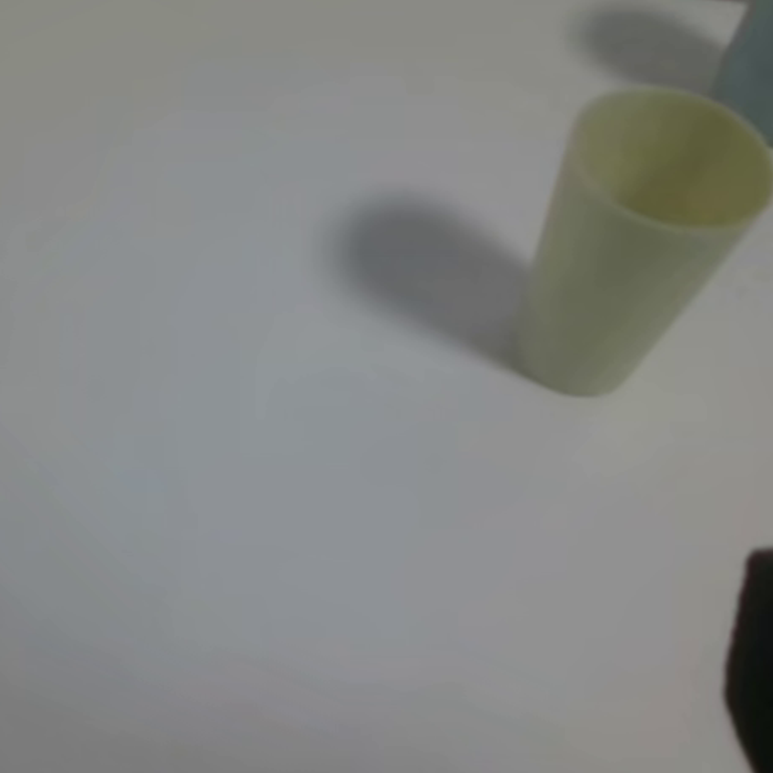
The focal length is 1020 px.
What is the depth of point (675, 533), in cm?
35.5
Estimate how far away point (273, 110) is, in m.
0.488
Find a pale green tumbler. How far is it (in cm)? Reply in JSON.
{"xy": [638, 242], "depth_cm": 30.8}
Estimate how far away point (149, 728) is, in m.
0.299
